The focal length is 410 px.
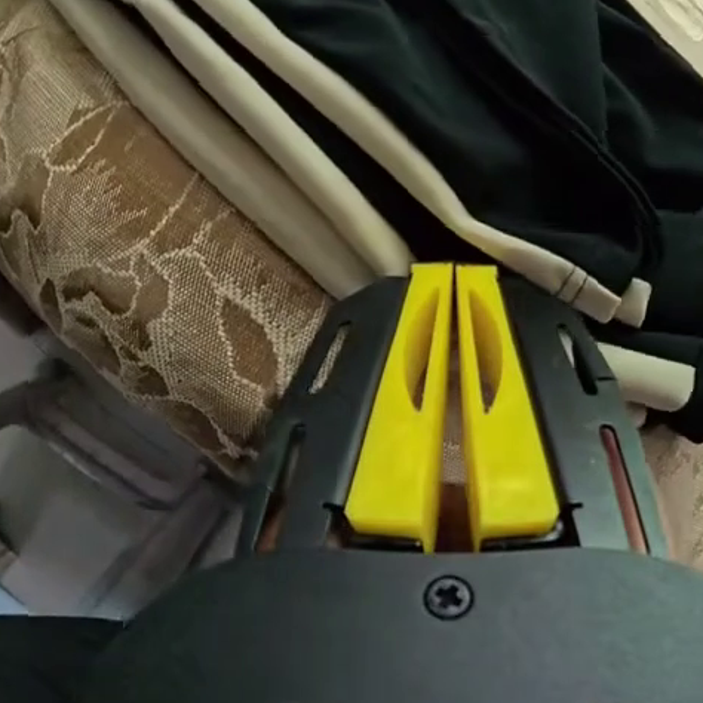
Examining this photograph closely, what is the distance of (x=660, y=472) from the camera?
24.9cm

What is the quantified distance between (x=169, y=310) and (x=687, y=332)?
306mm

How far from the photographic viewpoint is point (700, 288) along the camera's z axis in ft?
0.645

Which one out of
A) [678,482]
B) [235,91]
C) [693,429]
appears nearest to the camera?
[235,91]

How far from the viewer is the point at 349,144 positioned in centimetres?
19.0

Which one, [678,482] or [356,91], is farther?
[678,482]

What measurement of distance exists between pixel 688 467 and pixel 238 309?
34.8cm

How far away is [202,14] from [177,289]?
0.471 feet

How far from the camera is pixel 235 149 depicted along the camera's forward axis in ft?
0.613

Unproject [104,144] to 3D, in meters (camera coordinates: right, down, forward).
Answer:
(-0.143, -0.104, 0.195)

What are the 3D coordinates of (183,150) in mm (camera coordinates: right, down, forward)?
(-90, -96, 191)

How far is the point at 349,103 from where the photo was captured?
0.583 ft

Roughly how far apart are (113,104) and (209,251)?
0.105m

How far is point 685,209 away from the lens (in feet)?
0.714

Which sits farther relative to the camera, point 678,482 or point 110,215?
point 678,482

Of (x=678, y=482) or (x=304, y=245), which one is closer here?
(x=304, y=245)

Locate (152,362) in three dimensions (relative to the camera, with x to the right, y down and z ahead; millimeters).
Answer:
(-113, 9, 228)

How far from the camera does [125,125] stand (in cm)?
19.3

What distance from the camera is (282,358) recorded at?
0.219 metres

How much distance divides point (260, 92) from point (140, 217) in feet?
0.292

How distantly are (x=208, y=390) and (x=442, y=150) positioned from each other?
0.174 m

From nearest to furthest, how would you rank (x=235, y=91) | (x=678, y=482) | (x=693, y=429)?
(x=235, y=91) < (x=693, y=429) < (x=678, y=482)

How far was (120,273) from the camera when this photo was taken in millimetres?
210
